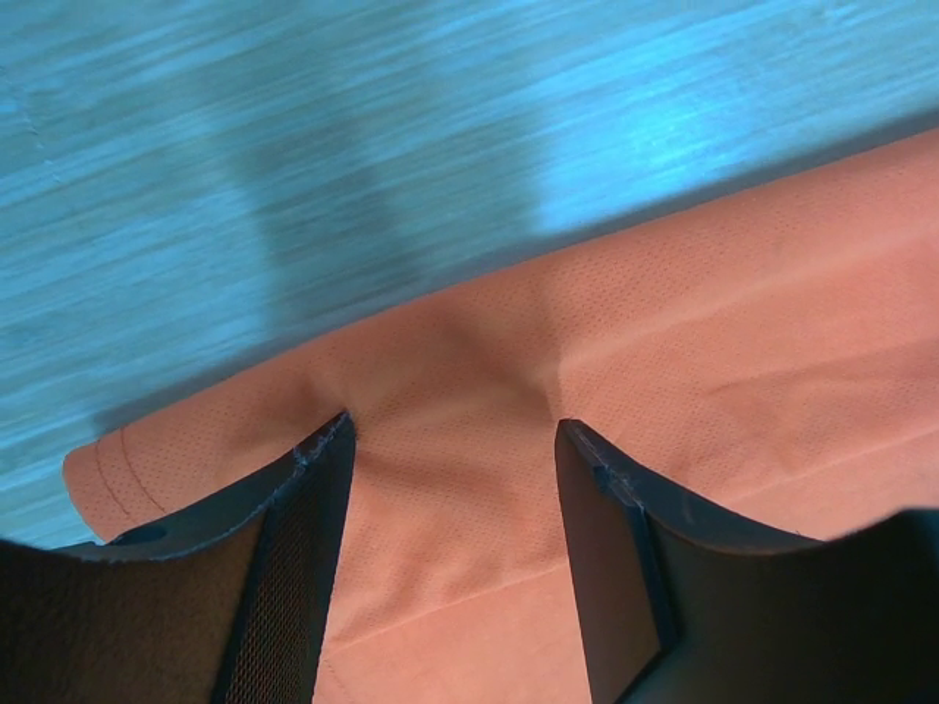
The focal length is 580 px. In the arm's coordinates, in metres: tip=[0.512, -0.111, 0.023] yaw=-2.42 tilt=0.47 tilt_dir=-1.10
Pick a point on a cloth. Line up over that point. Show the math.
Cloth: at (744, 338)
Where the gripper would land: (457, 423)
Gap right in the picture ≈ 0.077 m
Gap up in the picture ≈ 0.018 m
Picture right, in the arm's axes = (cos(yaw), sin(yaw)) = (cos(-2.42), sin(-2.42)) = (-0.751, -0.661)
Picture up, in the arm's axes = (-sin(yaw), cos(yaw)) = (0.661, -0.751)
Move = gap right × picture right + gap up × picture up = 0.077 × (-0.751, -0.661) + 0.018 × (0.661, -0.751) = (-0.046, -0.064) m
Goal = tip + move = (0.512, -0.111) + (-0.046, -0.064) = (0.466, -0.175) m
Distance to move = √((-0.046)² + (-0.064)²) = 0.079 m
Lined up before moving (within 0.02 m)? 0.079 ≥ 0.02, so no
